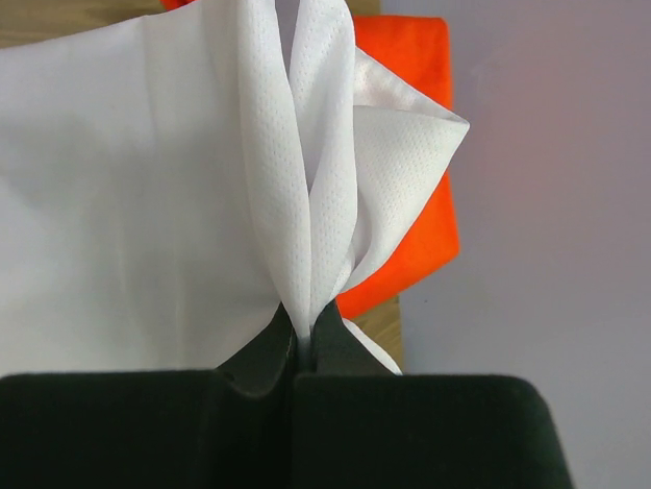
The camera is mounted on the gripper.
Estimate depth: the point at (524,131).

I'd estimate 15.3 in.

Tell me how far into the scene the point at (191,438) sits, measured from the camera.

The depth is 1.3 in.

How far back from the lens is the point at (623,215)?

13.8 in from the camera.

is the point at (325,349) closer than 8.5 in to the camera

yes

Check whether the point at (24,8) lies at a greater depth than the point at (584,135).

no

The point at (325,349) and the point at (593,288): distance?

The distance is about 15.3 in.

